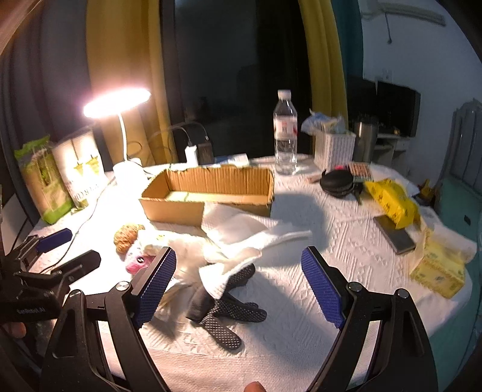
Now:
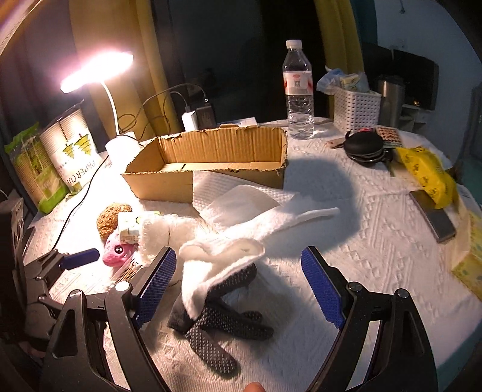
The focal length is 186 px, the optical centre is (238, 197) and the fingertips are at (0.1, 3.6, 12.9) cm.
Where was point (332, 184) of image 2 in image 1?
[308, 213]
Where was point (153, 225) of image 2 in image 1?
[173, 241]
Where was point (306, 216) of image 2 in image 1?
[287, 237]
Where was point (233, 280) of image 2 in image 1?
[238, 277]
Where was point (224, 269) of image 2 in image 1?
[231, 269]
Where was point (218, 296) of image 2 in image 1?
[226, 291]
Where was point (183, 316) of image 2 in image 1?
[200, 307]
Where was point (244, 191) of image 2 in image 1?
[242, 218]
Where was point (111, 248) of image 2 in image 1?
[134, 259]
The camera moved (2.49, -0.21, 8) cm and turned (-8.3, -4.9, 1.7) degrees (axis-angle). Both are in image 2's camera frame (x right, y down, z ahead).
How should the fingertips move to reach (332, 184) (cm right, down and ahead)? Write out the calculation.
Same point in image 1: (308, 213)
Lens distortion: small
Without the rotation = (308, 213) rotated by (8.3, 4.9, -1.7) degrees = (327, 184)
Disparity in x = 327 − 332 = -5 px, too small to triangulate
Depth ≈ 26.6 cm
Right of the camera ≈ 14.7 cm
Down from the camera ≈ -2.0 cm
Offset = (right, down, depth) − fingertips = (14.7, -2.0, 26.6) − (0.1, 3.6, 12.9) = (14.6, -5.6, 13.7) cm
Would closing now pinch that exact spot? no
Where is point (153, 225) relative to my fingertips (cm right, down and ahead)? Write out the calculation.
Same point in image 1: (173, 241)
Lens distortion: too large to triangulate
Depth ≈ 18.2 cm
Right of the camera ≈ -9.2 cm
Down from the camera ≈ 3.0 cm
Offset = (right, down, depth) − fingertips = (-9.2, 3.0, 18.2) − (0.1, 3.6, 12.9) = (-9.3, -0.6, 5.3) cm
Would closing now pinch that exact spot? no
